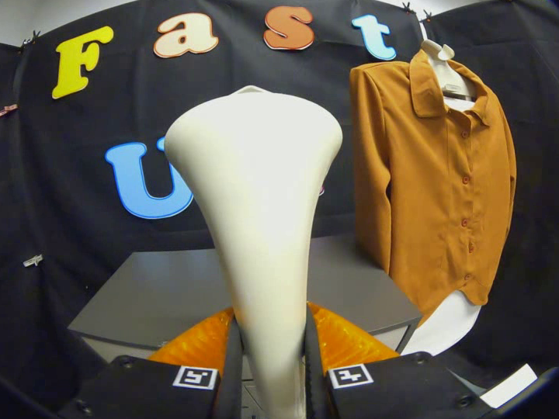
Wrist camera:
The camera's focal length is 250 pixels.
- the brown shirt at [432, 180] → the garment steamer at [257, 218] length: 40 cm
- depth gap the grey table at [159, 296] vs the garment steamer at [257, 218]: 26 cm
- additional distance the point at [310, 21] beyond the brown shirt at [432, 180]: 33 cm
- shallower of the point at [64, 143] and the point at [369, 96]: The point at [369, 96]
- deeper object, the white mannequin form at [447, 74] vs the point at [241, 278]: The white mannequin form at [447, 74]
- camera depth of the point at [365, 107]: 36 cm
